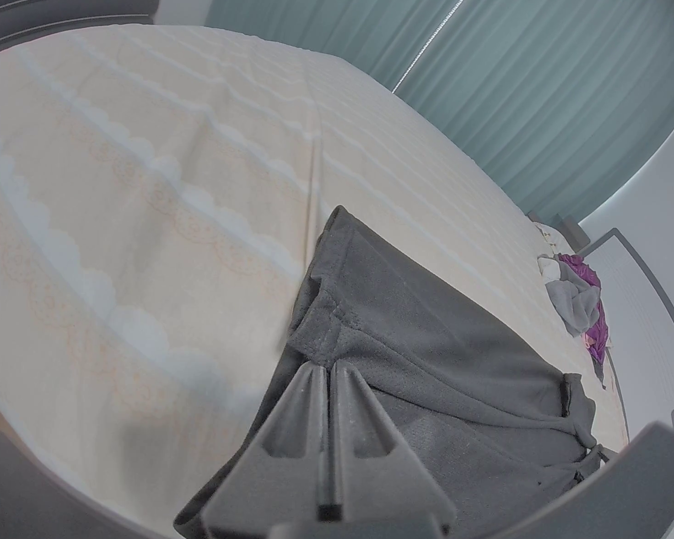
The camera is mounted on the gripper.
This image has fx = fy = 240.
The extra depth of the point at (440, 78) over the point at (471, 246) is 76 cm.
Of the point at (542, 185) and the point at (332, 227), nearest the camera position is the point at (332, 227).
The point at (440, 78) and the point at (324, 285) are 161 cm apart.
From the point at (332, 227) to the point at (362, 51) it is 162 cm.
